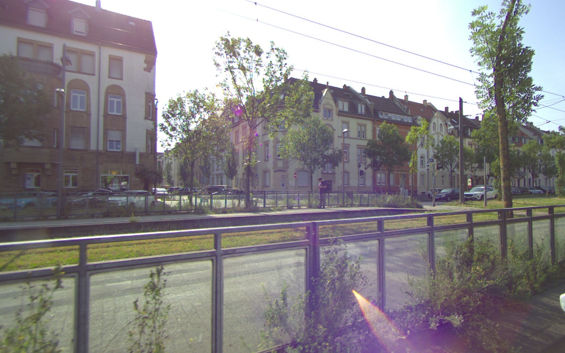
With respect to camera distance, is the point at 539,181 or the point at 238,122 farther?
the point at 539,181

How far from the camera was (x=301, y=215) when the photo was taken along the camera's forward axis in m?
13.3

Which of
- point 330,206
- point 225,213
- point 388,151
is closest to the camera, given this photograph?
point 225,213

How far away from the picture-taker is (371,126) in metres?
47.7

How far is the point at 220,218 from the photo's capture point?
11447 mm

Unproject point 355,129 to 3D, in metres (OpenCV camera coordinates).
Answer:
(11.27, -6.93, 46.07)

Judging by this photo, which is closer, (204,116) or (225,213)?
(225,213)

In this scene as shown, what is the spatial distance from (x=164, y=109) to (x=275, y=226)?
17087 millimetres

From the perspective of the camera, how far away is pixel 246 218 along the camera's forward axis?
1201 centimetres

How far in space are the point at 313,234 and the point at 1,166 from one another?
1175 inches

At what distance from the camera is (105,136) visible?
97.1 ft

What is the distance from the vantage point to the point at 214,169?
6206 centimetres

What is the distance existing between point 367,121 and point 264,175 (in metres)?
18.6

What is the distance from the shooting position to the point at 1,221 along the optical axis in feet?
31.7

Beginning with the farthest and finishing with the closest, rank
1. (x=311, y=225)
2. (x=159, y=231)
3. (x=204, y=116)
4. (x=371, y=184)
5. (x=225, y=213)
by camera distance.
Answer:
(x=371, y=184)
(x=204, y=116)
(x=225, y=213)
(x=311, y=225)
(x=159, y=231)

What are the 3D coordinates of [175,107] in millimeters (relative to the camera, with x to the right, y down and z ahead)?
(-8302, -5169, 23393)

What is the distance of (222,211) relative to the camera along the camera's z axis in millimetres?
13634

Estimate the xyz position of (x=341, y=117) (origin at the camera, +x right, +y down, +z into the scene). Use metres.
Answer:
(8.94, -8.42, 44.79)

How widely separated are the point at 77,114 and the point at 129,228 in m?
24.4

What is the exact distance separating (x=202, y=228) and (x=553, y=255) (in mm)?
9082

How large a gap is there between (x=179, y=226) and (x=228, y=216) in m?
1.89

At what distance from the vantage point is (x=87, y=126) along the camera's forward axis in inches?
1132
